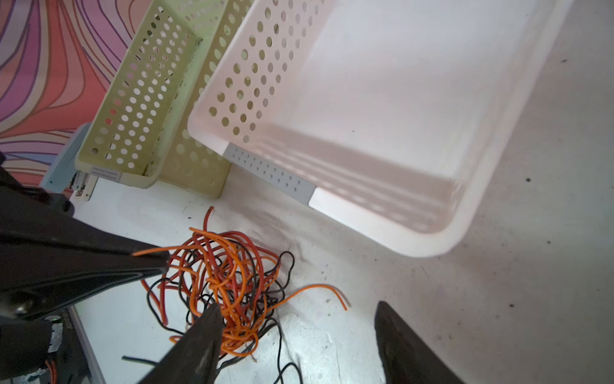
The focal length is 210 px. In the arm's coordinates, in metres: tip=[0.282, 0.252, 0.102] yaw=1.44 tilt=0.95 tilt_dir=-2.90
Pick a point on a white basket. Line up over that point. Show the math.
White basket: at (376, 96)
Going straight down, the gripper lands at: (344, 301)
Gap right in the picture: about 0.049 m
Gap up in the picture: about 0.166 m
Picture right, in the arm's axes = (cos(yaw), sin(yaw)) = (cos(1.44), sin(1.44)) = (0.130, 0.991)
Picture up, in the arm's axes = (-sin(yaw), cos(yaw)) = (-0.991, 0.130)
Move = gap right * picture right + gap up * picture up = 0.049 * (0.130, 0.991) + 0.166 * (-0.991, 0.130) = (-0.158, 0.070) m
Goal = tip + move = (0.282, 0.252) + (-0.158, 0.070) = (0.124, 0.322) m
Distance to move = sqrt((-0.158)^2 + 0.070^2) = 0.173 m
Lined up before the move (within 0.02 m)? 0.173 >= 0.02, so no
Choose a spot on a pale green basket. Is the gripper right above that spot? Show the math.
Pale green basket: at (139, 147)
Going straight down, the gripper lands at: (344, 301)
Gap right in the picture: about -0.307 m
Gap up in the picture: about 0.208 m
Picture right, in the arm's axes = (cos(yaw), sin(yaw)) = (cos(1.44), sin(1.44)) = (0.130, 0.991)
Picture up, in the arm's axes = (-sin(yaw), cos(yaw)) = (-0.991, 0.130)
Move = gap right * picture right + gap up * picture up = -0.307 * (0.130, 0.991) + 0.208 * (-0.991, 0.130) = (-0.246, -0.277) m
Goal = tip + move = (0.282, 0.252) + (-0.246, -0.277) = (0.036, -0.025) m
Distance to move = sqrt((-0.246)^2 + (-0.277)^2) = 0.370 m
Lined up (within 0.02 m)? 0.370 >= 0.02, so no
